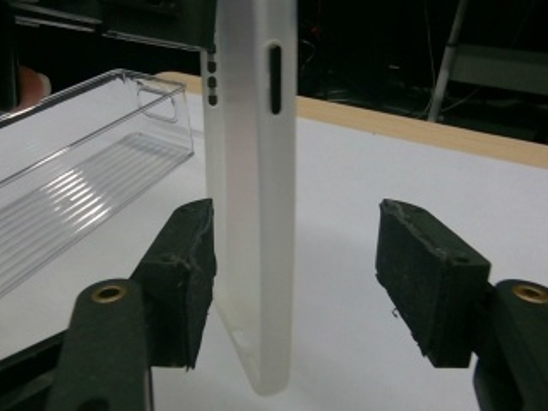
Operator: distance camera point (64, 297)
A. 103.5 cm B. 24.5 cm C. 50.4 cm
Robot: B
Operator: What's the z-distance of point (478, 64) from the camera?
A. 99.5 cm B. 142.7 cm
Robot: B
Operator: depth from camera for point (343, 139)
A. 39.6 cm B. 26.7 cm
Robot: A
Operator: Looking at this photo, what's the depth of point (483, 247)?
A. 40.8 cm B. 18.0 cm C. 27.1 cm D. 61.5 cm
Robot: C
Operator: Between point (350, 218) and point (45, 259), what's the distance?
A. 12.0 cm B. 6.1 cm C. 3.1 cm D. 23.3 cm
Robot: D
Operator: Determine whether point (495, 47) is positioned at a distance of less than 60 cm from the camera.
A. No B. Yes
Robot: A
